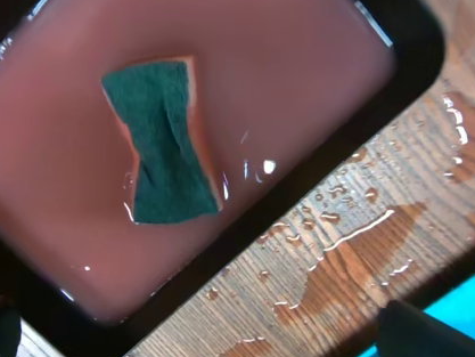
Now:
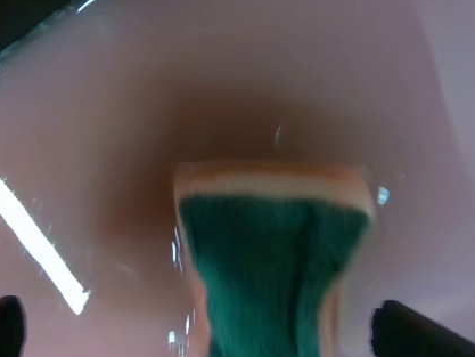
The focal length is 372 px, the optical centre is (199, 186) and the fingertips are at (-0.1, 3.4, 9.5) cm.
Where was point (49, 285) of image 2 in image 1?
[62, 166]
